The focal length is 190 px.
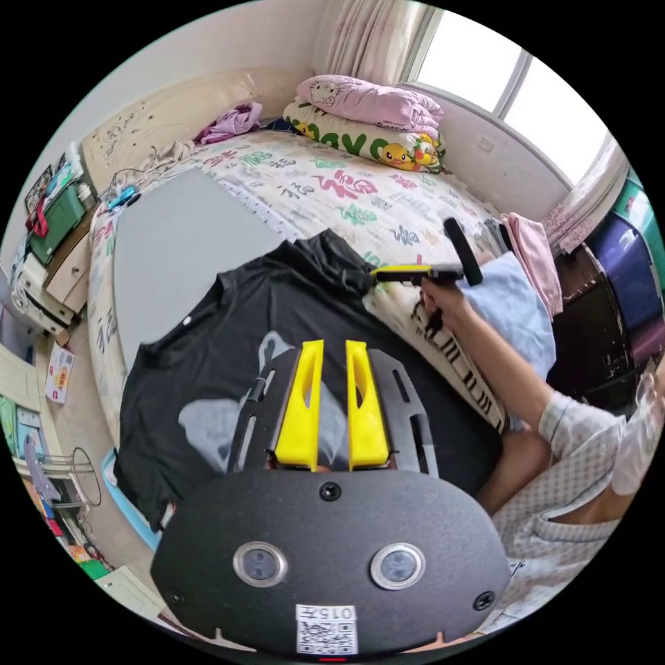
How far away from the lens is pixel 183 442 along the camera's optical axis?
26.2 cm

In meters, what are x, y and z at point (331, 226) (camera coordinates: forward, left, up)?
(0.506, 0.010, 0.319)

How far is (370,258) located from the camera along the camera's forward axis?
48.0cm

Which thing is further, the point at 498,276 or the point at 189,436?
the point at 498,276

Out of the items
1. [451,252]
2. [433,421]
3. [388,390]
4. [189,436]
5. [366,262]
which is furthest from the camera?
[451,252]

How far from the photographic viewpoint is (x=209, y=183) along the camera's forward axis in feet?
1.816

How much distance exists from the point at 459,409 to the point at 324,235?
20.57 inches

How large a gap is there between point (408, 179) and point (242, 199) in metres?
0.819

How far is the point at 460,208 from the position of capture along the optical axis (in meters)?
0.746

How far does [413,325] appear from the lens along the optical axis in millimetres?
428

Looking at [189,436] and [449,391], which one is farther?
[449,391]

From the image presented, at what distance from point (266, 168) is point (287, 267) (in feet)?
2.201

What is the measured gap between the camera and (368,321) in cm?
39.5

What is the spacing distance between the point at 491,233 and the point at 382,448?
92.7 cm

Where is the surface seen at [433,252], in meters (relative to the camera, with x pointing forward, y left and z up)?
(0.534, -0.314, 0.270)

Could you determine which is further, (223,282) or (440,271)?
(223,282)

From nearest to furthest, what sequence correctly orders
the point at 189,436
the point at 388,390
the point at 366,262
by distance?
the point at 388,390 < the point at 189,436 < the point at 366,262

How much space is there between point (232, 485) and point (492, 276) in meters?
0.556

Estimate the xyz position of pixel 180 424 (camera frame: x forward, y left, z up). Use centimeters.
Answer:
(27.2, 28.9, -16.1)

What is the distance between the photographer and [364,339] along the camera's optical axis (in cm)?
37.7

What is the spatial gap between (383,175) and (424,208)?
11.49 inches

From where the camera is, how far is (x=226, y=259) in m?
0.414

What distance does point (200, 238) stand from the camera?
1.416 feet
